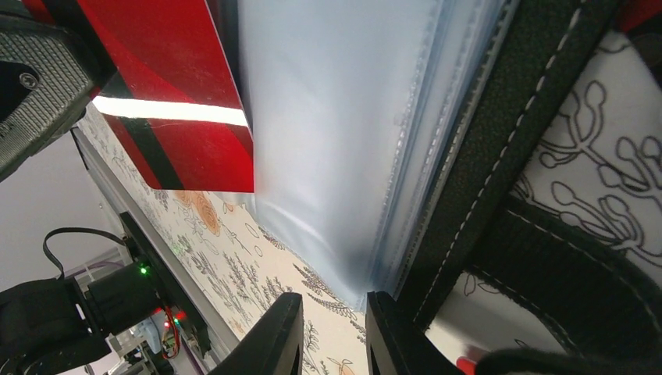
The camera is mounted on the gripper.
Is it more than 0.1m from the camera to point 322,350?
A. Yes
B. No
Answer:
A
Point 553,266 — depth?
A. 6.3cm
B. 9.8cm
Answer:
A
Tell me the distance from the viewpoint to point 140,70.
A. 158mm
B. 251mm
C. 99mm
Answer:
C
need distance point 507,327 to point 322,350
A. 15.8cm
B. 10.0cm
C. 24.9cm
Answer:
B
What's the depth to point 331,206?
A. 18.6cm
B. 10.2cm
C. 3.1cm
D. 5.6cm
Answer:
B
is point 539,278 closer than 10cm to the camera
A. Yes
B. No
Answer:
A
